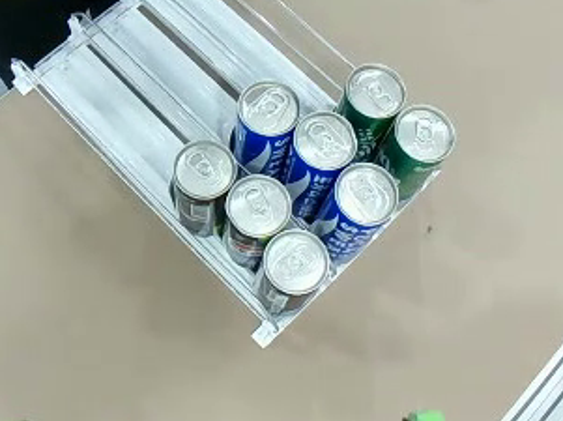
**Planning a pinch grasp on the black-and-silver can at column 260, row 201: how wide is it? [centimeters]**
It measures about 4.7 cm.

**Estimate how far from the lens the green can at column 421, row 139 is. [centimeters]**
53.3 cm from the camera.

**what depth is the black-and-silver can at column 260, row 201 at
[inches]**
Roughly 20.8 in.

